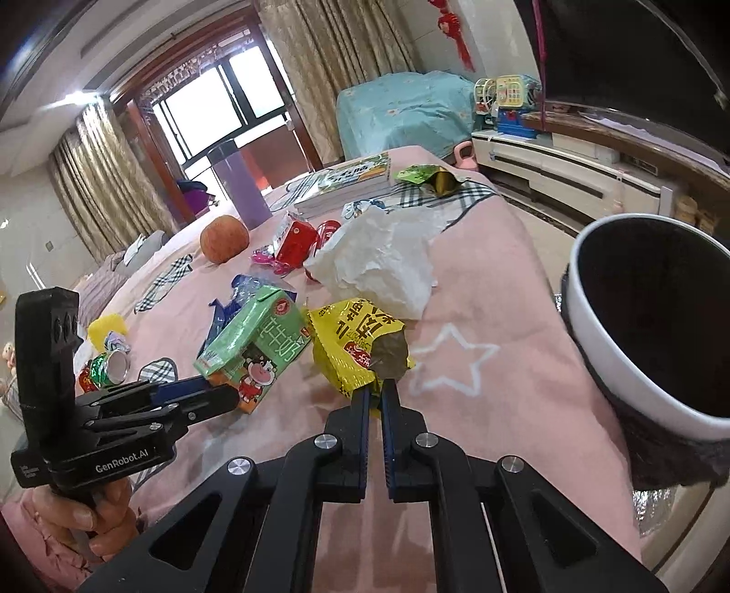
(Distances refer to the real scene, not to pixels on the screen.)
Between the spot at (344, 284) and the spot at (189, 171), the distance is 170 inches.
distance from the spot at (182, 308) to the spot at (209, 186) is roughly 151 inches
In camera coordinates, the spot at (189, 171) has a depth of 118 inches.
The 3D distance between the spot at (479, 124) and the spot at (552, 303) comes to 67 inches.
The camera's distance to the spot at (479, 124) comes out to 52 inches.
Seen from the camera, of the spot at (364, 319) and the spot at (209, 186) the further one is the spot at (209, 186).
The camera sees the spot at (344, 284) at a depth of 7 inches.
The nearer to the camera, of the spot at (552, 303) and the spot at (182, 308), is the spot at (552, 303).
